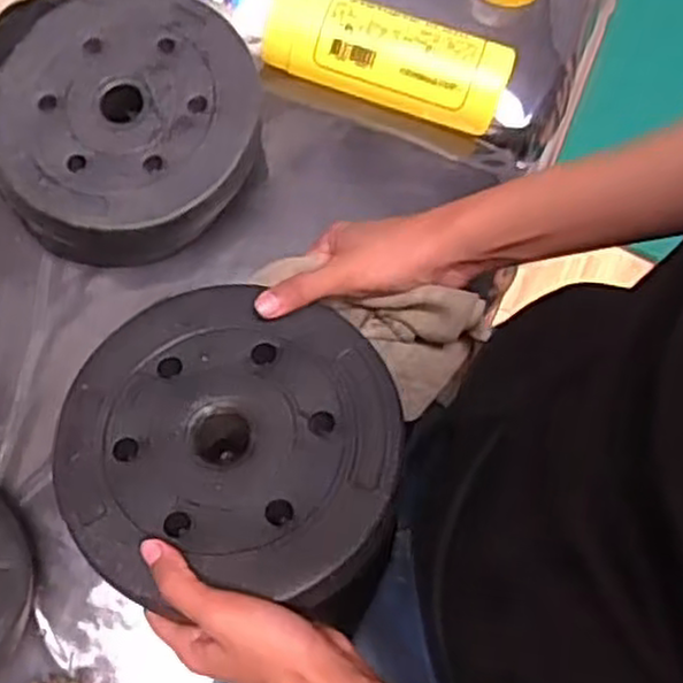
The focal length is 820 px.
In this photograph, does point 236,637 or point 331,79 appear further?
point 331,79

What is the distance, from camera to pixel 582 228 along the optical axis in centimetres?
46.4

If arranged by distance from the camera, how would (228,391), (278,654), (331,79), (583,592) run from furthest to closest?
(331,79)
(228,391)
(278,654)
(583,592)

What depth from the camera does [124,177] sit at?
1.800 ft

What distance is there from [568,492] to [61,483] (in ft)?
0.867

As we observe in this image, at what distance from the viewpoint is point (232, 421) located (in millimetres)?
442

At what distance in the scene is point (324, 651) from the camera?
38.0 cm

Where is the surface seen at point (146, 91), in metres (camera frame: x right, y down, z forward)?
(-0.133, -0.165, 0.569)

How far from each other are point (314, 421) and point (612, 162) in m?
0.200

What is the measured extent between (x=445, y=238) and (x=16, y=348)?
0.315m

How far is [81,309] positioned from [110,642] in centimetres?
23.7

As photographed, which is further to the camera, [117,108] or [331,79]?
[331,79]

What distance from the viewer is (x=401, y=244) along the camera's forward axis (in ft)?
1.544

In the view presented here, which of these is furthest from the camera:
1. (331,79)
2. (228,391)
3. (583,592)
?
(331,79)

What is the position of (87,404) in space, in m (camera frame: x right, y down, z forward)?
(-0.143, 0.035, 0.449)

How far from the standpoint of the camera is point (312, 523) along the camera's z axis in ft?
1.356

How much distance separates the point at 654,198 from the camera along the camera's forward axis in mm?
449

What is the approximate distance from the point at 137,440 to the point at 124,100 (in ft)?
0.849

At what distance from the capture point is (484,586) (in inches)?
13.78

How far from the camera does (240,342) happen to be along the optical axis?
18.28 inches

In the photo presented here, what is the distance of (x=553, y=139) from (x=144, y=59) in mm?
359

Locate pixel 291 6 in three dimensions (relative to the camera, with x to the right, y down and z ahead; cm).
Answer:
(-4.0, -24.1, 64.5)
